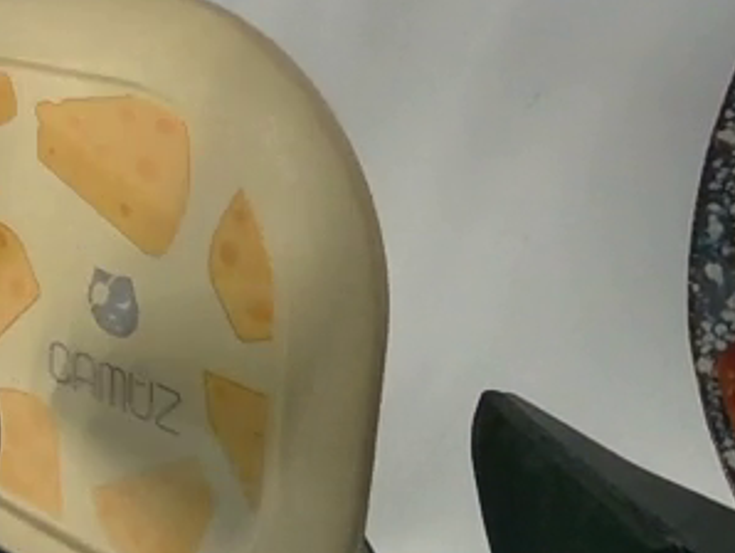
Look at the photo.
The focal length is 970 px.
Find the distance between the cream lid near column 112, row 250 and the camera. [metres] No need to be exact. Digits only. 0.14
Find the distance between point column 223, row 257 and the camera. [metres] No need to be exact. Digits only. 0.12
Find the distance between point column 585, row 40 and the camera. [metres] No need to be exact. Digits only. 0.35
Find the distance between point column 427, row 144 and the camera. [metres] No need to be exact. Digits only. 0.42
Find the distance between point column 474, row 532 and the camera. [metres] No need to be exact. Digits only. 0.37
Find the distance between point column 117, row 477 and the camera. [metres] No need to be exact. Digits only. 0.15
